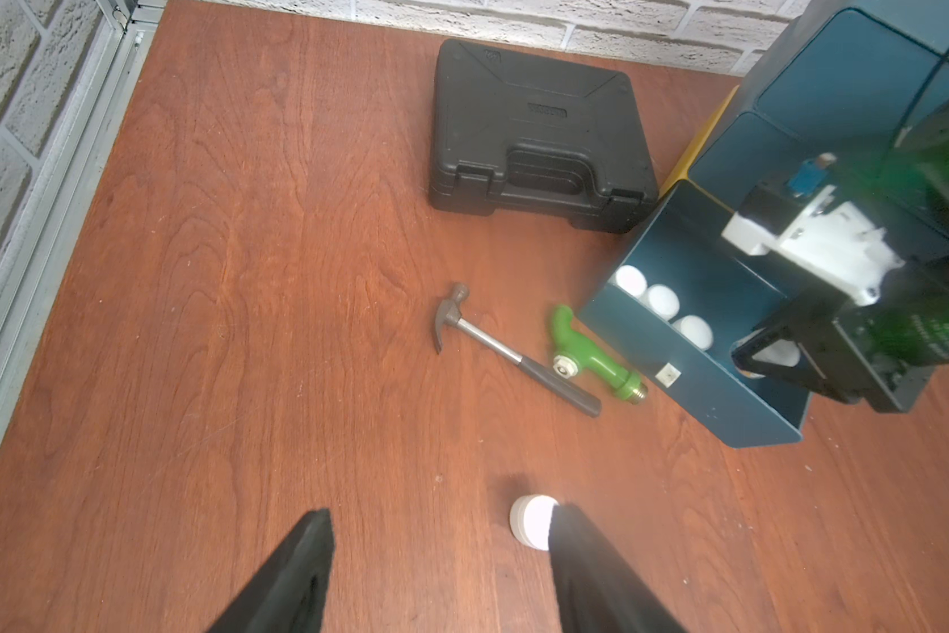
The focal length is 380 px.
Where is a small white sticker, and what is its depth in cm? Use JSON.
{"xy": [666, 376], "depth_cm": 34.8}
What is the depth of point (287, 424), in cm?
30.7
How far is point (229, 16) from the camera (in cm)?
48.5
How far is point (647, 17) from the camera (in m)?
0.56
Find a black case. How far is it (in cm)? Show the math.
Location: (538, 128)
Edge pixels: (434, 123), (647, 150)
Size in the image = √((647 − 434)² + (150 − 123)²) = 215 px
Real size ≈ 22.2 cm
Distance from the camera = focal length × real size / size in the image = 380 × 22.2 / 215 = 39.2 cm
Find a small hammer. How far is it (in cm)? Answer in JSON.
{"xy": [447, 317], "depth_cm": 34.9}
